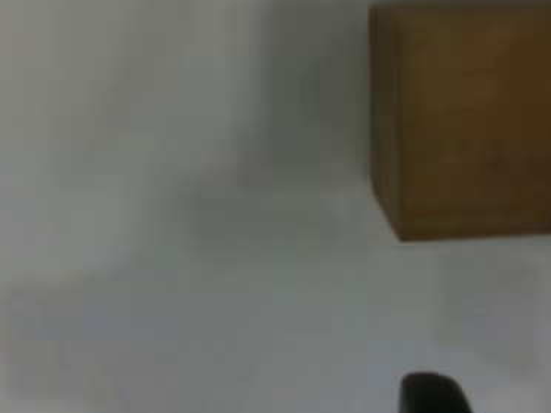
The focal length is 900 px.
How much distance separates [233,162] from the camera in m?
0.16

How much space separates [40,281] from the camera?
0.527ft

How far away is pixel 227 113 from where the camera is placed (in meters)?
0.15

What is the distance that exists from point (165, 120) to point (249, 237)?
0.082ft

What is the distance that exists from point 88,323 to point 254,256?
0.106ft

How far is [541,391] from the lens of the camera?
0.550 feet

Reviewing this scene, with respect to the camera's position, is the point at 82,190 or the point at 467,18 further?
the point at 82,190

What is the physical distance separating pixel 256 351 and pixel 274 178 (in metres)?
0.03

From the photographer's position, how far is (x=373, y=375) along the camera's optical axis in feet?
0.55

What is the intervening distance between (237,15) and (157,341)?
0.06 meters

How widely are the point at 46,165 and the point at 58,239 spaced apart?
13 millimetres

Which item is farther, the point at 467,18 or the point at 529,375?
the point at 529,375

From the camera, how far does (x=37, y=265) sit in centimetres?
16.0

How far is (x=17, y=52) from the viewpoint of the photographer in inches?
5.92

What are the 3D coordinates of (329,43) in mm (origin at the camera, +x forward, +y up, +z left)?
(150, 27, -9)

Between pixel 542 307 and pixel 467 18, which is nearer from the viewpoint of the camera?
pixel 467 18

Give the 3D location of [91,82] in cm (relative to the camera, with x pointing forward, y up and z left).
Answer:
(15.2, 2.1, 3.1)

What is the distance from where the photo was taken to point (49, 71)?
0.15 metres

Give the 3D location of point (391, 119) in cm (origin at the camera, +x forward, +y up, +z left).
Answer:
(12.9, 1.2, -1.6)

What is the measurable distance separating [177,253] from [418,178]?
5.2 cm

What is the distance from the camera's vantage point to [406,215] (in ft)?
0.42
